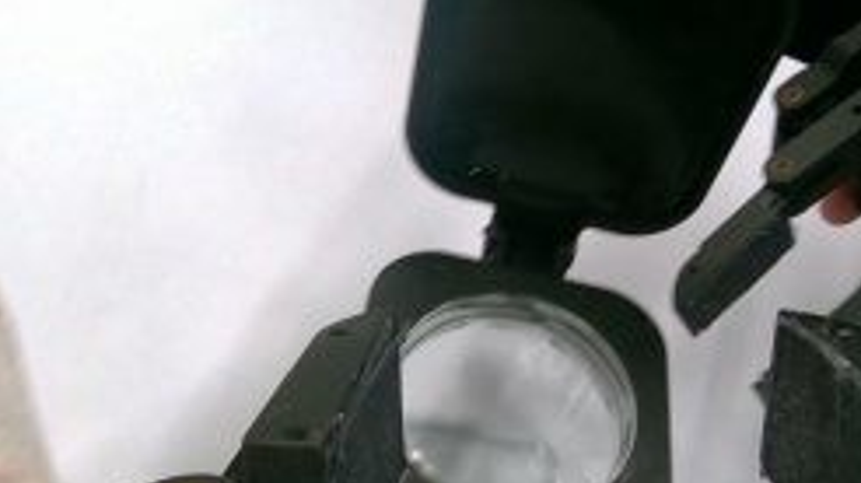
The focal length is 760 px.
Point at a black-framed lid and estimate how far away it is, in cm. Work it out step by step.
Location: (600, 40)
Opposite edges: (414, 85), (761, 85)
Apparent size = 761 − 414 = 347 px
True size ≈ 7.4 cm
Distance from the camera = focal length × true size ÷ apparent size = 760 × 7.4 ÷ 347 = 16.2 cm
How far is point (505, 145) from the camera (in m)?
0.177
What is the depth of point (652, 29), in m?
0.152
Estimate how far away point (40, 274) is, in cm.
25.0
